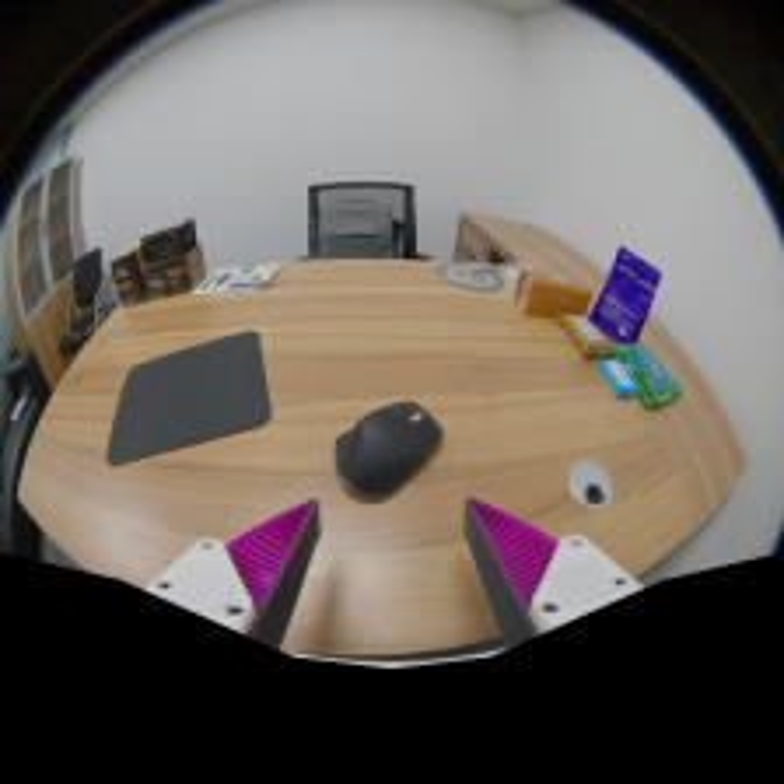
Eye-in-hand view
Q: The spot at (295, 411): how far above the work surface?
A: approximately 0.0 cm
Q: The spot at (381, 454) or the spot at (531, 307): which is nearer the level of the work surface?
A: the spot at (531, 307)
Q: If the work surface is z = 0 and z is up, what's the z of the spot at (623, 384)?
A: approximately 2.2 cm
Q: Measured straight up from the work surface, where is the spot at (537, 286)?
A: approximately 6.5 cm
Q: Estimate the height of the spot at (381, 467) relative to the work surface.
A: approximately 3.2 cm
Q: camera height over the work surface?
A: approximately 26.4 cm
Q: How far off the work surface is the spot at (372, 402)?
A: approximately 0.0 cm
